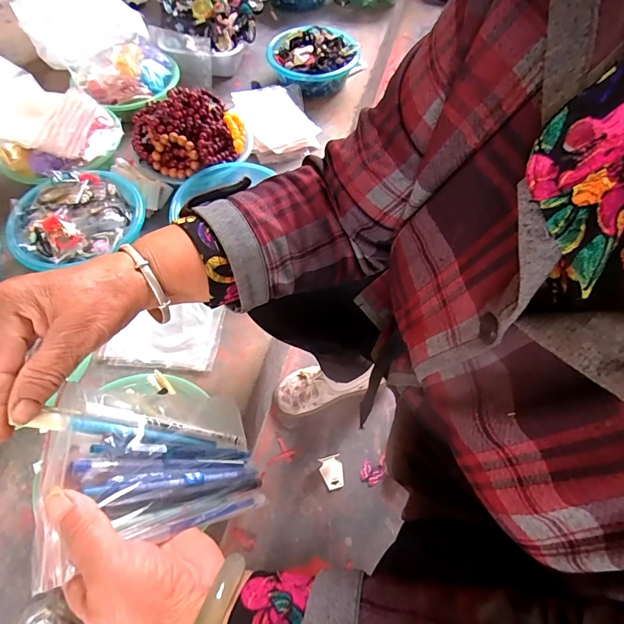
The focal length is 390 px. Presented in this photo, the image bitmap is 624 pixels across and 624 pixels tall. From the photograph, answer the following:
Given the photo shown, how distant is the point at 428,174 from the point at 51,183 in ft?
2.40

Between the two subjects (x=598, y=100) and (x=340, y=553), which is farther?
(x=340, y=553)

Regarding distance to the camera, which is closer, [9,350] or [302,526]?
[9,350]

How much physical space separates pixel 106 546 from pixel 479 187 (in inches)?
11.24

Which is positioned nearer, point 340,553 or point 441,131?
point 441,131

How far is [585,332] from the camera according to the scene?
0.538 ft

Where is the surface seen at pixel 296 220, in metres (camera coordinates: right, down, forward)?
(-0.013, -0.077, 0.329)

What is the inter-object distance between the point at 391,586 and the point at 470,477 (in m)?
0.08

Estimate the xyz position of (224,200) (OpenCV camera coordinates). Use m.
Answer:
(-0.072, -0.091, 0.318)

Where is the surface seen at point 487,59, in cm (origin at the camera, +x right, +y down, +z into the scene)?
(9.0, -12.9, 19.9)

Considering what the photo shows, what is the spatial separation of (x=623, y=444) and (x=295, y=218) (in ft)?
0.84

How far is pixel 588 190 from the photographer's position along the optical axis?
15.7 centimetres

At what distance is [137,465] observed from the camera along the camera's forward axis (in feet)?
0.88

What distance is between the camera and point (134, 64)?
869mm

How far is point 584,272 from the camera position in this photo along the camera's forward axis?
162 mm

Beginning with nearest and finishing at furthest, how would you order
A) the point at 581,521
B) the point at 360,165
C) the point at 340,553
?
the point at 581,521, the point at 360,165, the point at 340,553

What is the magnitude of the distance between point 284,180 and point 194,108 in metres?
0.53

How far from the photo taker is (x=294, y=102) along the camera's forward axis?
0.95 meters

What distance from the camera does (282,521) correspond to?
69.2cm

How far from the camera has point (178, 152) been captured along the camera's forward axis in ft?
2.44

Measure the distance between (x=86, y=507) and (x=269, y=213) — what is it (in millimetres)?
234

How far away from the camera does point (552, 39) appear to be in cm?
16.6

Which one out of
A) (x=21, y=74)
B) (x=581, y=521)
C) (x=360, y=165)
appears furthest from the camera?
(x=21, y=74)
